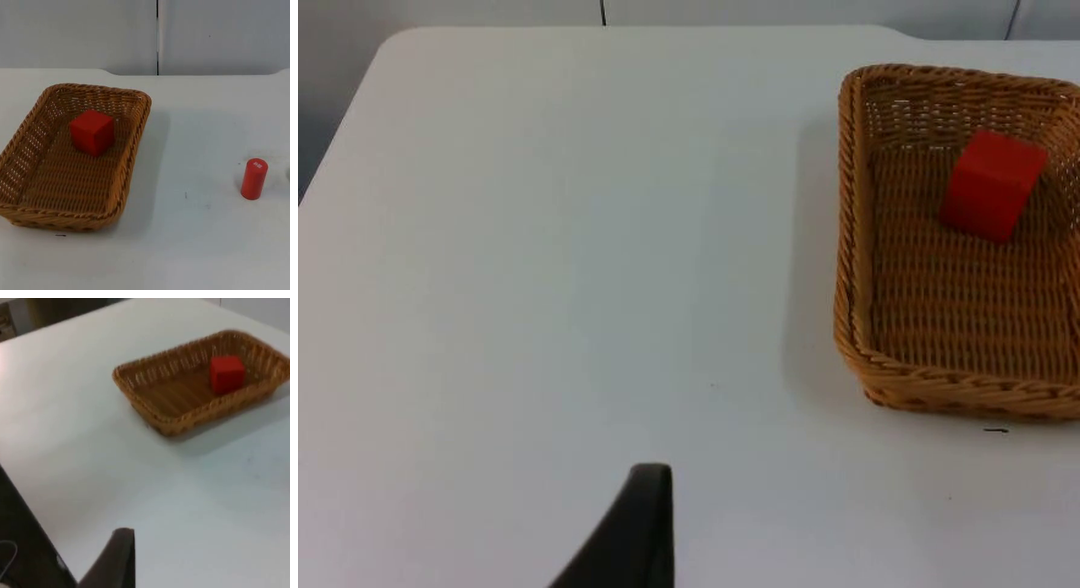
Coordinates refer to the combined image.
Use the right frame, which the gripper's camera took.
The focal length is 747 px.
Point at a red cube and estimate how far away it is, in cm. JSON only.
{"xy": [992, 184], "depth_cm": 49.0}
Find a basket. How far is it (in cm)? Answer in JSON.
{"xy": [848, 244], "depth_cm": 45.6}
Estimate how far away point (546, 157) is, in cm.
61.0
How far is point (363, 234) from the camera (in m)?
0.556
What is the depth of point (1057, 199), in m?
0.546
